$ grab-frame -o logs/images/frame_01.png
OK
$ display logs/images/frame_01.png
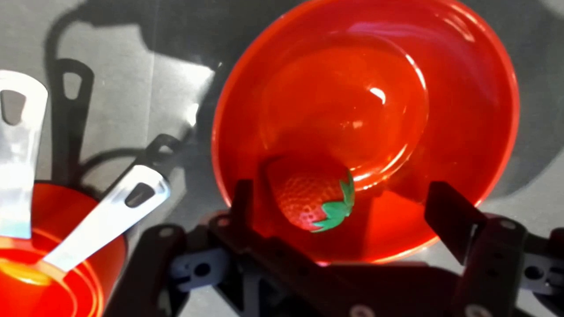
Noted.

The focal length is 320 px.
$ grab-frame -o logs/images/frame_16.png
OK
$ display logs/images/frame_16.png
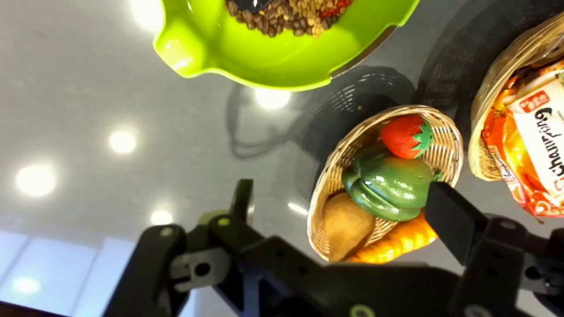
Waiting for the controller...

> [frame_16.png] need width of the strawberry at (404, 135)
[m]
Somewhere near 0.045 m.
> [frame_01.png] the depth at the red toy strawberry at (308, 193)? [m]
Approximately 0.168 m.
